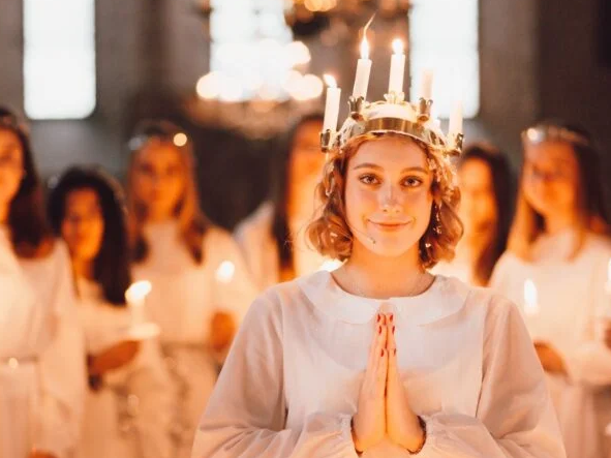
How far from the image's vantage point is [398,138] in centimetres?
399

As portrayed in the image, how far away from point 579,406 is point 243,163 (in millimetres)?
10937

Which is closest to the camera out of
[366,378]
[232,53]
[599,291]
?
[366,378]

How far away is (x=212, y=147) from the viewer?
57.7 feet

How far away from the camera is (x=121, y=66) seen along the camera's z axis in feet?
59.1

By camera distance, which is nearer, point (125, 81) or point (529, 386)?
point (529, 386)

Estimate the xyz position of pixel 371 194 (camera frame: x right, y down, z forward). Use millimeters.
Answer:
(158, -81, 3975)

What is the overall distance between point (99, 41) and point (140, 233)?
10.3m

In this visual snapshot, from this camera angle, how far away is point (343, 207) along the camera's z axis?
13.4 feet

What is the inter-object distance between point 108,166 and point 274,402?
536 inches

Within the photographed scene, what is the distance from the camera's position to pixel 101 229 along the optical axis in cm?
756

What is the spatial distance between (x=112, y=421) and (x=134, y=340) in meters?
0.70

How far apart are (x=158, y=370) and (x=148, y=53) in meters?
10.5

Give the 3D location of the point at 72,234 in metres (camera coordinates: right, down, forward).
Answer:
(-1.06, 0.02, 7.59)

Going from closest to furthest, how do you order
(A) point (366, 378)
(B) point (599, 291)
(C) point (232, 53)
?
(A) point (366, 378)
(B) point (599, 291)
(C) point (232, 53)

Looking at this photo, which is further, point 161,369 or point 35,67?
point 35,67

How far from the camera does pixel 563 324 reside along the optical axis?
701 cm

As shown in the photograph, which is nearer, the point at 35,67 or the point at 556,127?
the point at 556,127

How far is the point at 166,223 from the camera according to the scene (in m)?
8.16

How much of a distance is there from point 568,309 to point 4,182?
2.39 meters

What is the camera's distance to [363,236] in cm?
401

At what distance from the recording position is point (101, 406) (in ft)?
24.9

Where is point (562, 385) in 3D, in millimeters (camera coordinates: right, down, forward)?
(1076, 652, 6957)
